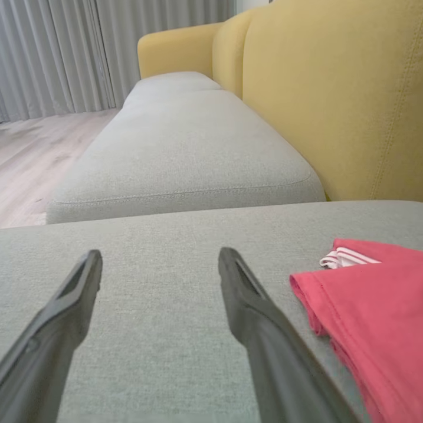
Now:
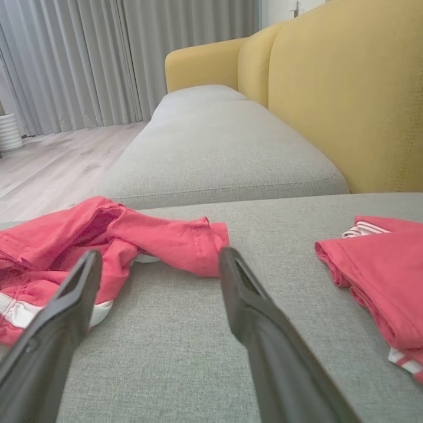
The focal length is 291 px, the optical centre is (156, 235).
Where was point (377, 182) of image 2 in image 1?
[353, 184]
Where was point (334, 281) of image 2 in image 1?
[312, 329]
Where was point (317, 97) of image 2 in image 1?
[291, 89]
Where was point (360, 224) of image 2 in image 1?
[340, 251]
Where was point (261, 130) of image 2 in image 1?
[234, 125]
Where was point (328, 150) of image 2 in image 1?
[303, 147]
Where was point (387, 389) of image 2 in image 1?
out of view
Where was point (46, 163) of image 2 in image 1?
[13, 153]
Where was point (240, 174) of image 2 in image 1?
[211, 176]
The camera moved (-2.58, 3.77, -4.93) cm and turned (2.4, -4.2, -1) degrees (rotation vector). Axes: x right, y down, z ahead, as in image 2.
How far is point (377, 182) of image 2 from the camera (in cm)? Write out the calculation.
In image 1: (353, 184)
Lens distortion: too large to triangulate
Estimated depth ~ 53.6 cm
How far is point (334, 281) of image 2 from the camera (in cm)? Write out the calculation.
In image 1: (312, 329)
Lens distortion: small
Without the rotation = (312, 329) rotated by (-2.4, 4.2, 1) degrees = (341, 350)
Shift in y = 350 - 281 = 69 px
Pixels from centre = 350 - 235 = 115 px
Depth = (focal length * move down - pixels from centre * move ahead) / shift = (291 * 3.77 - 115 * (-4.93)) / 69 = (1097.07 - (-566.95)) / 69 = 1664.02 / 69 = 24.1 cm
